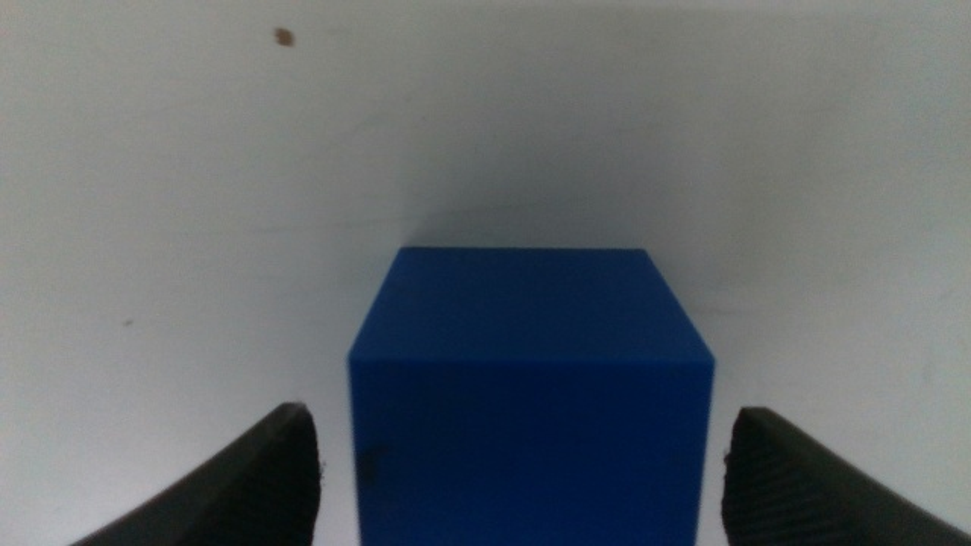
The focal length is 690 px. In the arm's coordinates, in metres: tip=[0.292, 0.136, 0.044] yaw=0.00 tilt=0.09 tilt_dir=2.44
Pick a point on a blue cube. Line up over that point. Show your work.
Blue cube: at (531, 398)
Going straight down, the gripper lands at: (523, 454)
Gap right in the picture ≈ 0.001 m
Gap up in the picture ≈ 0.016 m
Picture right, in the arm's axes = (cos(yaw), sin(yaw)) = (cos(0.00), sin(0.00)) = (1.000, 0.000)
Picture up, in the arm's axes = (-sin(yaw), cos(yaw)) = (0.000, 1.000)
Move = gap right × picture right + gap up × picture up = 0.001 × (1.000, 0.000) + 0.016 × (0.000, 1.000) = (0.001, 0.016) m
Target = tip + move = (0.292, 0.136) + (0.001, 0.016) = (0.293, 0.152) m
Distance to move = √(0.001² + 0.016²) = 0.016 m
Lined up to begin with (within 0.02 m)? 0.016 < 0.02, so yes
